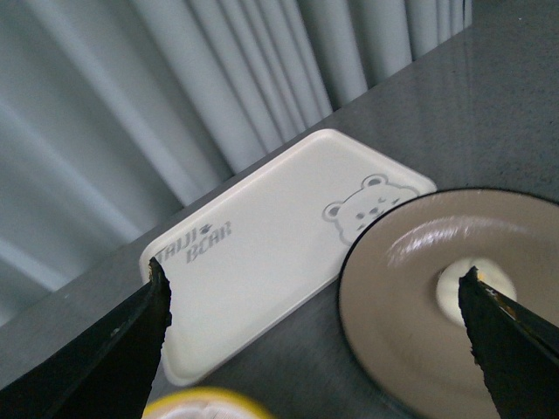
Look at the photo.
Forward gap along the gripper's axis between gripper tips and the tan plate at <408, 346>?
It's 0.116 metres.
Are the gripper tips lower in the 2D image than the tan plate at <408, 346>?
No.
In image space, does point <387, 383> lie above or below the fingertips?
Point <387, 383> appears below the fingertips in the photo.
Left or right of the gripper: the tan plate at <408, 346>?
Easy: right.
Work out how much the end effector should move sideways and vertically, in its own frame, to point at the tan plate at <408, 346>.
The gripper should go 0.098 metres to the right and 0.169 metres down.
